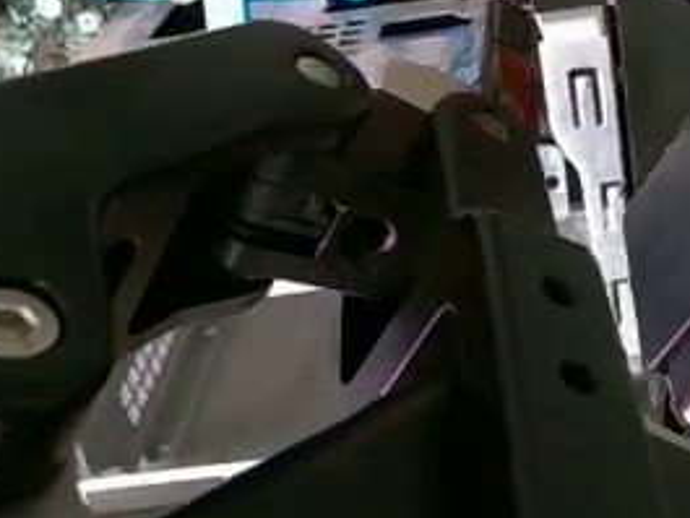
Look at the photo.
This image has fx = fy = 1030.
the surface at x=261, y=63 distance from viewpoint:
0.108 m
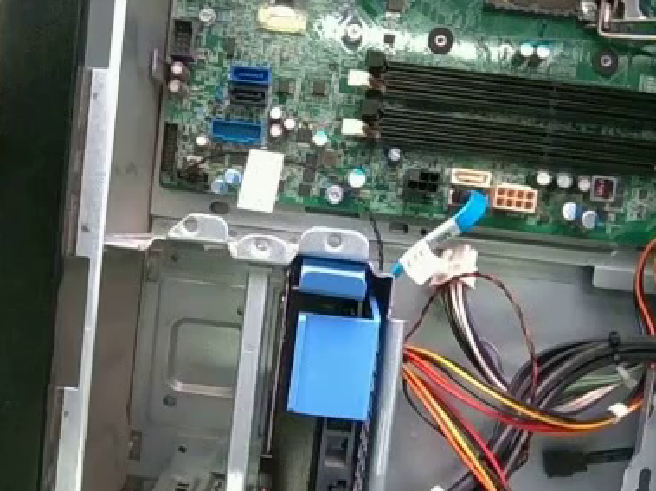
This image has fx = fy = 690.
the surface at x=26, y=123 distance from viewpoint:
0.153 m
